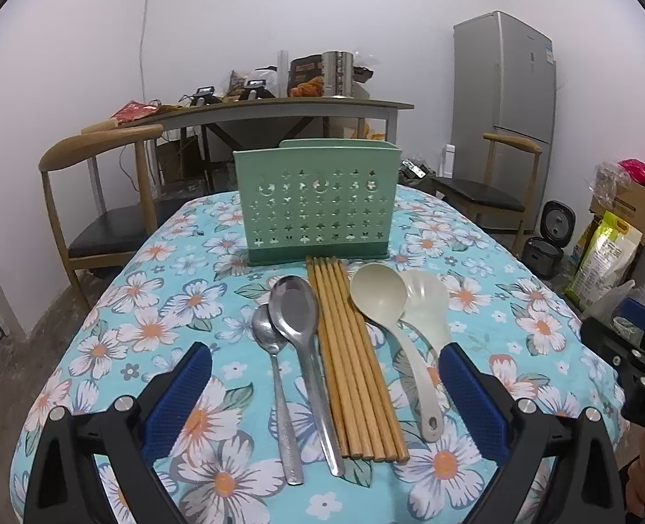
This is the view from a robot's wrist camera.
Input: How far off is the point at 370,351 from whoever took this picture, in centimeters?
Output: 19.8 cm
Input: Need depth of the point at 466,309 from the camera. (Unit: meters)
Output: 0.242 m
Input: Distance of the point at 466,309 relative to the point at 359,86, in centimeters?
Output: 199.4 cm
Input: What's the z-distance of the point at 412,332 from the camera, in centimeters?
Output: 21.9 cm
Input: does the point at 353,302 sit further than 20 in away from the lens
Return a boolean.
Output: False
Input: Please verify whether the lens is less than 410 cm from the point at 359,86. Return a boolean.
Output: True
